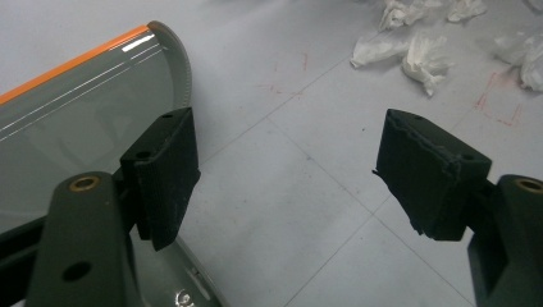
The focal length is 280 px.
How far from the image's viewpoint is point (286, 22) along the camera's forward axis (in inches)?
9.46

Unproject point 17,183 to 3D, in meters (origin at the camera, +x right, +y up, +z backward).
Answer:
(-0.158, -0.019, -0.171)

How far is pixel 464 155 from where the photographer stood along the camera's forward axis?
0.074 m

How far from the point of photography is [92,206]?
66mm

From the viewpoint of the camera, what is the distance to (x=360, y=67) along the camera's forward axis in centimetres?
21.3

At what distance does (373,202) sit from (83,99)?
212mm

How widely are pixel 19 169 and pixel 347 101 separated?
22.0 cm

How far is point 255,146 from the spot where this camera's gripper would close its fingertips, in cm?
7.6

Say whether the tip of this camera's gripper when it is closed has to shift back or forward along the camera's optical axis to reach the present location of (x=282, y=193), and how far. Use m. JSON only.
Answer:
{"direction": "forward", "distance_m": 0.058}

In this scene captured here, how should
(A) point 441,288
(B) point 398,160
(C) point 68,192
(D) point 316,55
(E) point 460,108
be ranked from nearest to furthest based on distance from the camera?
1. (C) point 68,192
2. (B) point 398,160
3. (A) point 441,288
4. (E) point 460,108
5. (D) point 316,55

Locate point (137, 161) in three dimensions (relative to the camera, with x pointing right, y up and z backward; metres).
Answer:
(-0.036, -0.002, -0.075)

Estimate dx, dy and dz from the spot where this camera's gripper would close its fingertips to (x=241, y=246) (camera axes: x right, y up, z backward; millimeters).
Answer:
(-21, -55, -44)

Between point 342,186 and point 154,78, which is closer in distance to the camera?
point 342,186

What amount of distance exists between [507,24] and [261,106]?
22.0 centimetres

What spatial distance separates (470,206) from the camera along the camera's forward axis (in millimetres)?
76

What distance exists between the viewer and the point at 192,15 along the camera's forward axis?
248mm

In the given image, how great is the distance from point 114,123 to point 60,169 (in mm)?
43

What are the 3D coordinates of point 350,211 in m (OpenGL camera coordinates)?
(0.045, -0.033, -0.160)

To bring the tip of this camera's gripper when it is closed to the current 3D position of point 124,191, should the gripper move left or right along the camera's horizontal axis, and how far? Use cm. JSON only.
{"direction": "left", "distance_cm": 4.7}

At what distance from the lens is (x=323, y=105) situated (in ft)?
0.645

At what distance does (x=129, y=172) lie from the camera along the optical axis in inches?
3.01

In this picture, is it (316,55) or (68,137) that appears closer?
(68,137)

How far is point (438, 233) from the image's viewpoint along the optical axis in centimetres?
8.0

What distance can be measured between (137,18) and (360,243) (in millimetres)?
259

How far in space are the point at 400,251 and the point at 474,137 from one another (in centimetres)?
9.5

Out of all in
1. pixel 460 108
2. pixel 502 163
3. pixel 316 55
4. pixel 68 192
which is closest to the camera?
pixel 68 192

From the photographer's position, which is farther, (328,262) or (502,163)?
(502,163)
